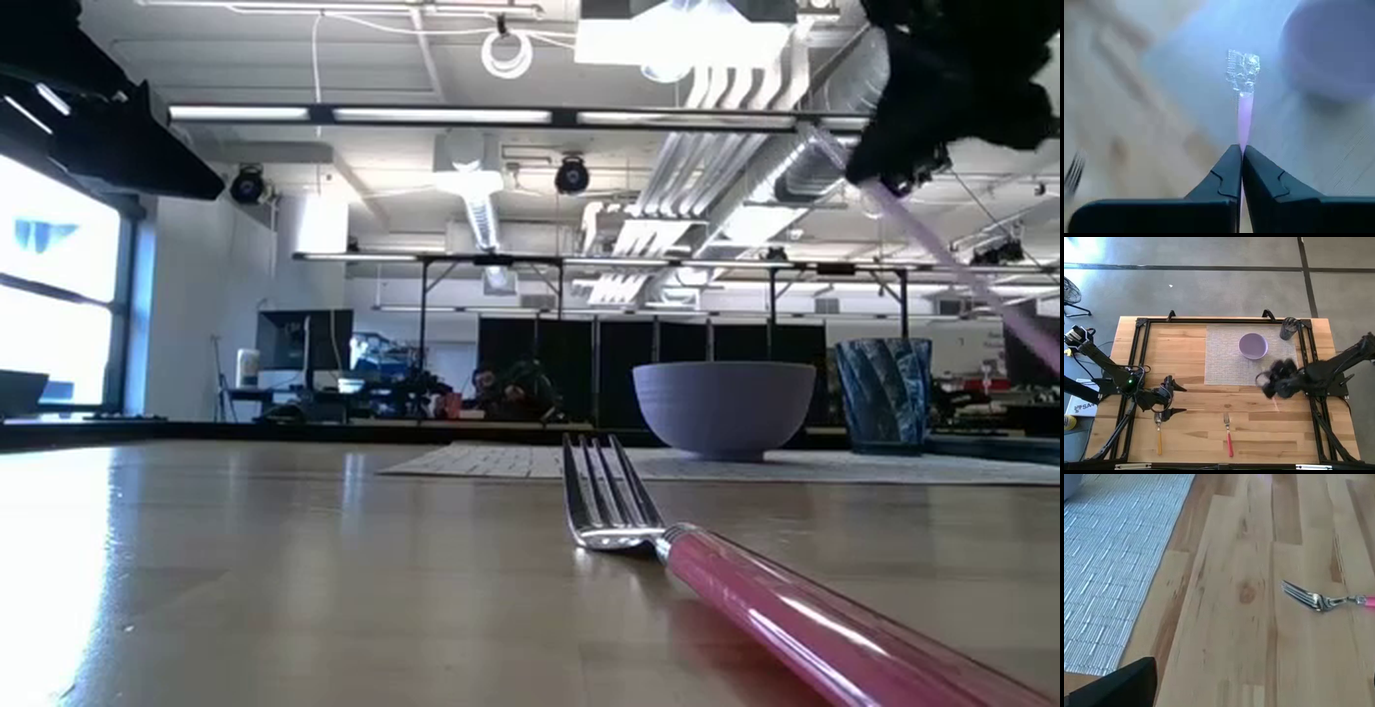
1. The pink-handled fork at 1363,601: left or right of the hand?
(A) right
(B) left
A
2. Depth reading at the pink-handled fork at 1363,601?
(A) 9.2 centimetres
(B) 4.8 centimetres
(C) 17.6 centimetres
(D) 33.8 centimetres
D
